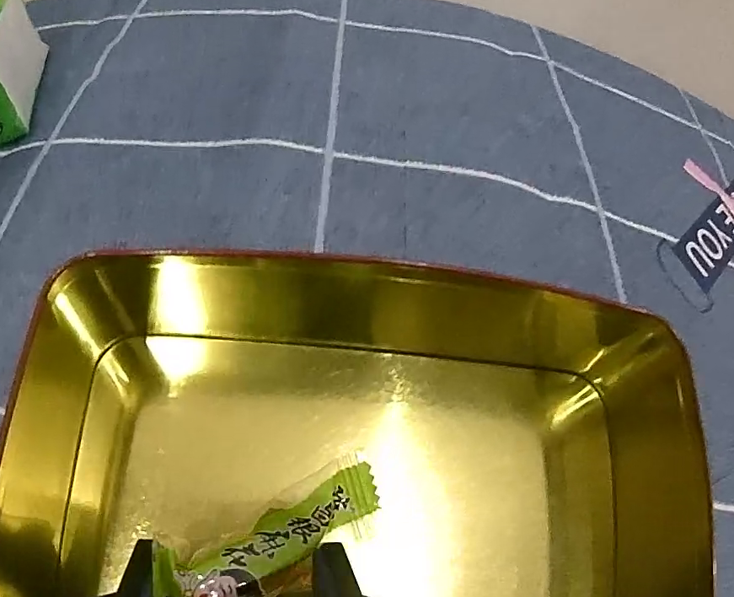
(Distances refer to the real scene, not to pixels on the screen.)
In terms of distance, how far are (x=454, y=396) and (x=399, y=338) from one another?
0.027 m

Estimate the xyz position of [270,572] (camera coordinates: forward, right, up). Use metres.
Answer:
(0.111, -0.021, -0.066)

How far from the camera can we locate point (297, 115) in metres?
0.223

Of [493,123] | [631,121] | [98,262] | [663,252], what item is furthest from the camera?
[631,121]

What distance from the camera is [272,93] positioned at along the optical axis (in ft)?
0.756

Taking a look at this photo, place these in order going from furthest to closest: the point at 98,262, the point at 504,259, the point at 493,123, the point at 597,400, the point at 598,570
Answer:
the point at 493,123
the point at 504,259
the point at 597,400
the point at 598,570
the point at 98,262

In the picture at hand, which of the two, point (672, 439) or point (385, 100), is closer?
point (672, 439)

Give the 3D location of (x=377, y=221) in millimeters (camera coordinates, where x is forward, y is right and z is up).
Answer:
(195, 5, 29)

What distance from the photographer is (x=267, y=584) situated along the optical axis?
0.360ft

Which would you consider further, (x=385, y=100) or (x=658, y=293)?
(x=385, y=100)

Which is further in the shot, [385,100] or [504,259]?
[385,100]

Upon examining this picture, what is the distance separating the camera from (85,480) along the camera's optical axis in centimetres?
12.4

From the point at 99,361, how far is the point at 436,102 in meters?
0.194

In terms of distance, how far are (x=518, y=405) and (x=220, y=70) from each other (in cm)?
20.4

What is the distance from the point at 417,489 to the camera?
14.4 centimetres

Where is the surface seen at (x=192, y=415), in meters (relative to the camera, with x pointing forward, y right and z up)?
(0.144, -0.051, -0.034)

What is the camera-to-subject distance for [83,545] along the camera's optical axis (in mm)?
115

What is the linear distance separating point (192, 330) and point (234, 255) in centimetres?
4.2

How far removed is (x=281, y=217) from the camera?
0.190 metres

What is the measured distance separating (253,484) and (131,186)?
0.420ft

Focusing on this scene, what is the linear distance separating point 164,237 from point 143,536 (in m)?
0.106

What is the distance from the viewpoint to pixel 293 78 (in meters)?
0.239

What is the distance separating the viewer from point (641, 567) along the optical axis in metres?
0.129
